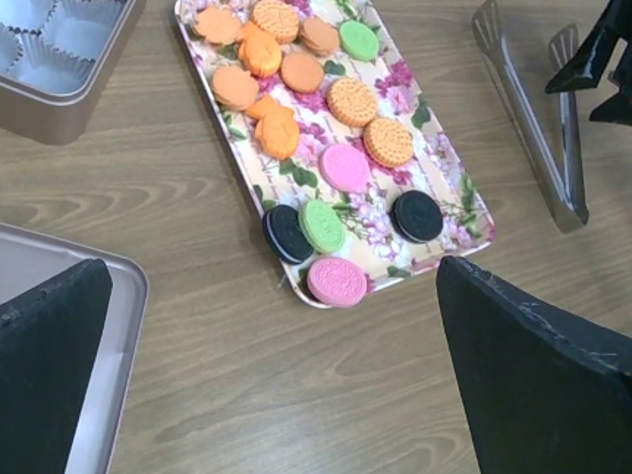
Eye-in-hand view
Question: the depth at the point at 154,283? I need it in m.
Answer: 0.392 m

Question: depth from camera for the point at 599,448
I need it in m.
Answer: 0.081 m

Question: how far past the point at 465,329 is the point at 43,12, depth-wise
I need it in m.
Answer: 0.276 m

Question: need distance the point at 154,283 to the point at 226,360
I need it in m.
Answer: 0.072 m

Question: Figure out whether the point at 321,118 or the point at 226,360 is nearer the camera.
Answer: the point at 226,360

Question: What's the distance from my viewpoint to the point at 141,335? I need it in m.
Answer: 0.375 m

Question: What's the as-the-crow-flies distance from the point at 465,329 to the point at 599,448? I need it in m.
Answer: 0.054 m

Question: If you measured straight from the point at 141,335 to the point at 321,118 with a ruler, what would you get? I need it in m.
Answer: 0.246 m

